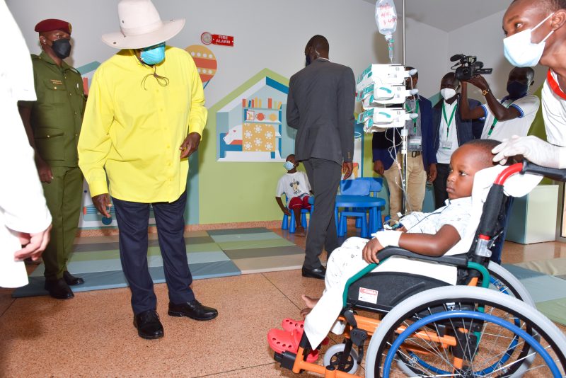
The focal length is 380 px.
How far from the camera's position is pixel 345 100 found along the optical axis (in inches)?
103

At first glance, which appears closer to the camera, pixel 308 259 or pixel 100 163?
pixel 100 163

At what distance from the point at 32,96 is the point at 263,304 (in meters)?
1.72

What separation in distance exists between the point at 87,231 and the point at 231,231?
5.06 ft

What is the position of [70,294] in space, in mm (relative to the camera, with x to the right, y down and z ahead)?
(-1324, 654, 2375)

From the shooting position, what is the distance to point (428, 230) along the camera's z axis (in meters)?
1.35

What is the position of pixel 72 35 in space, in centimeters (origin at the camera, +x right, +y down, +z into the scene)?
(-213, -156, 387)

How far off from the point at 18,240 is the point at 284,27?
14.4 ft

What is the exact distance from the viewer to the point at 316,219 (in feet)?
8.62

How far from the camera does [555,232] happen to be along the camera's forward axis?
4.05 meters

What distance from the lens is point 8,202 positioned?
724mm

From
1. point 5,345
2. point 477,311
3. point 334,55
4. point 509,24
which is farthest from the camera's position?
point 334,55

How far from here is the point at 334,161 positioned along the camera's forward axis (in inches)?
102

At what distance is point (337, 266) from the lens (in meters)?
1.35

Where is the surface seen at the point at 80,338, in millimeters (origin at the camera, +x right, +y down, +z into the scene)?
(-980, 720, 1843)

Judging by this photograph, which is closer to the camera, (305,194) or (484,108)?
(484,108)

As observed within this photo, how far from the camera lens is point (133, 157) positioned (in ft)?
5.84

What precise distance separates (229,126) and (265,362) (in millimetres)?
3286

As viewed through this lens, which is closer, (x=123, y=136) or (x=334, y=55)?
(x=123, y=136)

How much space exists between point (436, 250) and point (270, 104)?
376cm

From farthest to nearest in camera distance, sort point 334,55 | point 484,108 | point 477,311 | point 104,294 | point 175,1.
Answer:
point 334,55
point 175,1
point 484,108
point 104,294
point 477,311

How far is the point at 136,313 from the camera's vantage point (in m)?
1.89

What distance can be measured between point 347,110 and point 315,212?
74 centimetres
